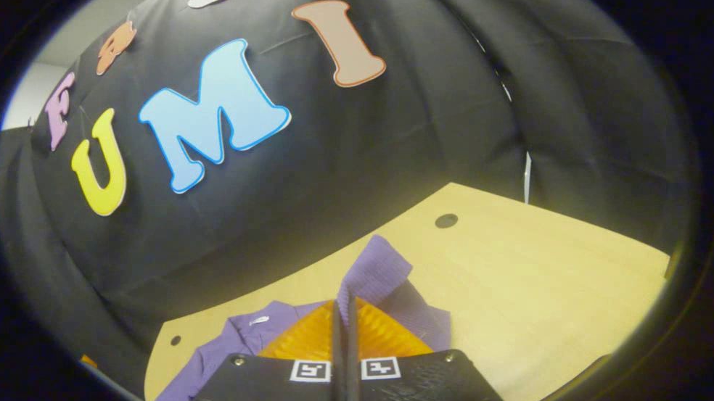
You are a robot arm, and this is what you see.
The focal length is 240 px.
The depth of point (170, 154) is 16.7 inches.
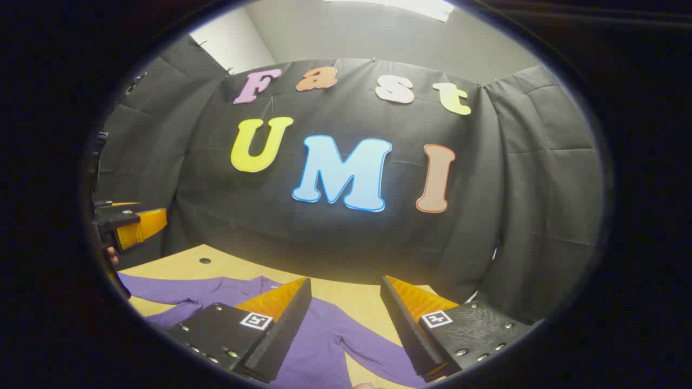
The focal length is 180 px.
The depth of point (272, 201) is 26.1 inches.
